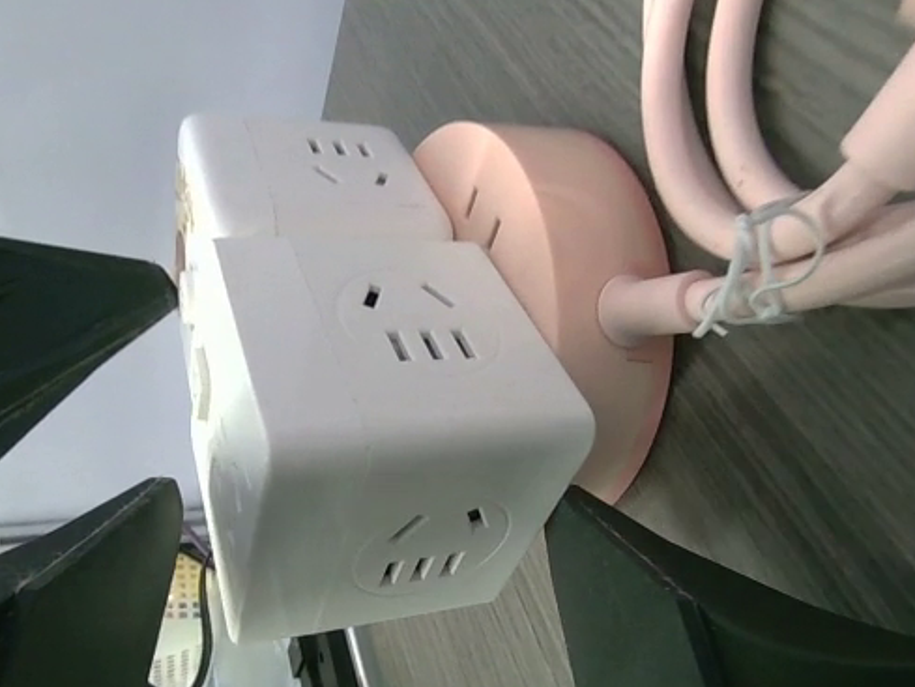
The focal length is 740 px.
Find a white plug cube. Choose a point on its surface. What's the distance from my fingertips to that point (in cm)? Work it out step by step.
Where the fingertips would meet: at (359, 496), depth ≈ 14.9 cm
White plug cube: at (393, 431), depth ≈ 11.0 cm
Forward = object depth - fingertip depth = 11.0 - 14.9 = -3.9 cm
Right of the fingertips ≈ 0.6 cm
Down from the fingertips ≈ -1.4 cm
Distance = sqrt(forward^2 + right^2 + down^2) = sqrt((-3.9)^2 + 0.6^2 + (-1.4)^2) = 4.2 cm
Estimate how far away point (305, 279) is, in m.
0.133
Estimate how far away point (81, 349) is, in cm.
17.4
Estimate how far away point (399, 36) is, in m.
0.264
